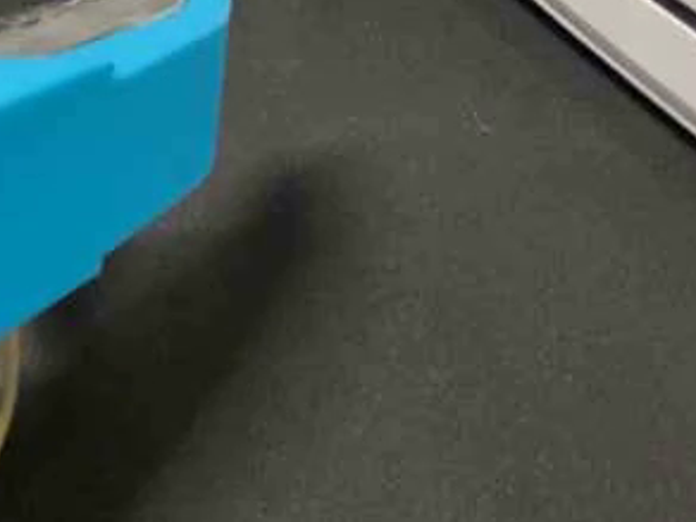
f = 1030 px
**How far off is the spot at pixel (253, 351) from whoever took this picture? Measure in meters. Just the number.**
0.212

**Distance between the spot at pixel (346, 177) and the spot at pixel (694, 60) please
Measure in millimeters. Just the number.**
83

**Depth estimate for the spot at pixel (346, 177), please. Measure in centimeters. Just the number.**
24.2

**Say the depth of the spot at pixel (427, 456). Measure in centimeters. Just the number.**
20.3

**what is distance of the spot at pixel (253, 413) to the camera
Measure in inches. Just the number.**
8.0

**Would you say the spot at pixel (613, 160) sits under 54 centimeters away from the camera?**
Yes.

